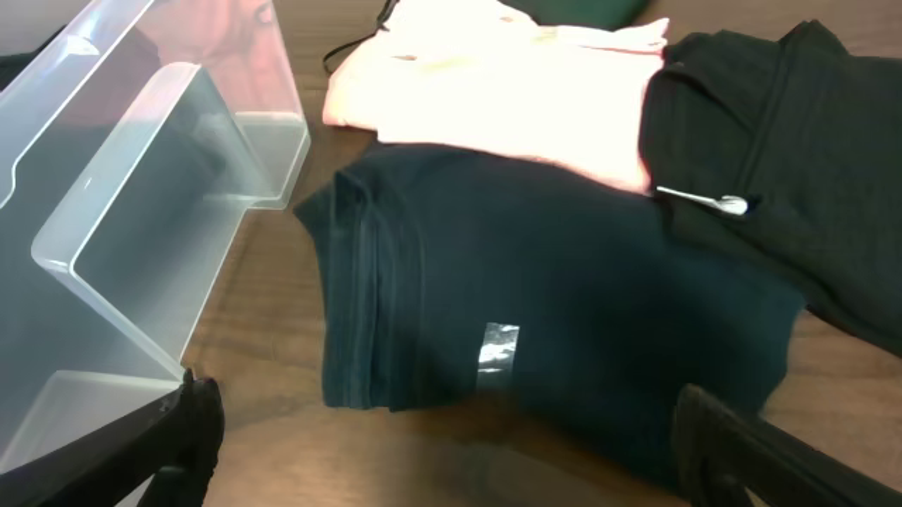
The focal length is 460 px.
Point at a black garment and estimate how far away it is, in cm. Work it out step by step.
Position in the image: (471, 238)
Edge pixels: (318, 256), (784, 369)
Apparent span = √((784 − 318)² + (369 − 256)²) = 480 px
Physical span ≈ 18.6 cm
Distance = focal length × physical span ÷ apparent span = 460 × 18.6 ÷ 480 = 17.8 cm
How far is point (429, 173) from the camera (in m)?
0.213
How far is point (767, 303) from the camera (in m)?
0.165
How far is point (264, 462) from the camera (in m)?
0.183
